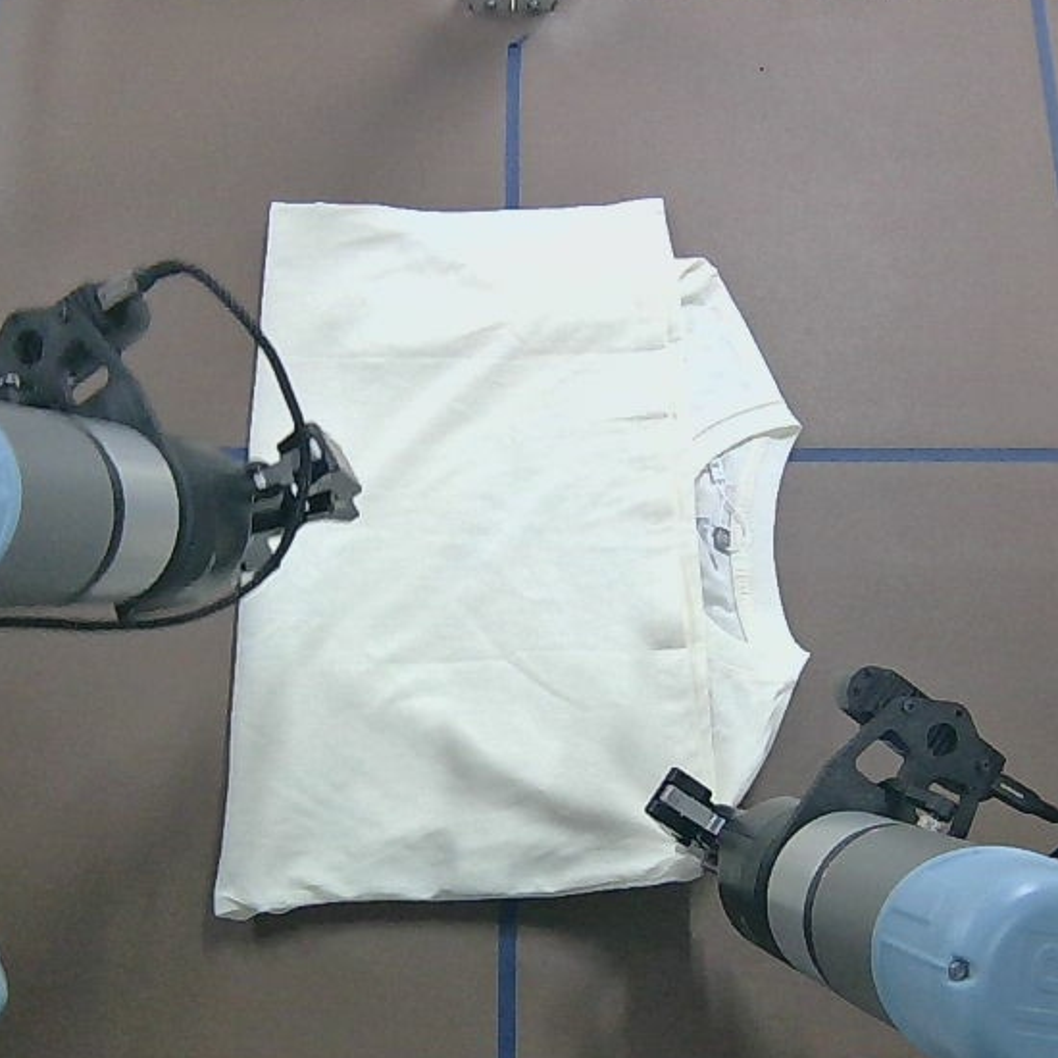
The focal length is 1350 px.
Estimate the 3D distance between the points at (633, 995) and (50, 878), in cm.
35.1
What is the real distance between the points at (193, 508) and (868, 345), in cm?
54.2
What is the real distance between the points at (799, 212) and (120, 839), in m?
0.634
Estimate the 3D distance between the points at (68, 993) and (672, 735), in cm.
38.1
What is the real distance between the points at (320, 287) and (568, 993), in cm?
49.7
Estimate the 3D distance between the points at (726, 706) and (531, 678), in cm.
12.1
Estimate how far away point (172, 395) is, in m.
0.911
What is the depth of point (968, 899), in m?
0.440
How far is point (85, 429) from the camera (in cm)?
52.0
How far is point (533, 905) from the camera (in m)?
0.795
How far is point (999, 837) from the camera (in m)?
0.815
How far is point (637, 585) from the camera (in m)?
0.860
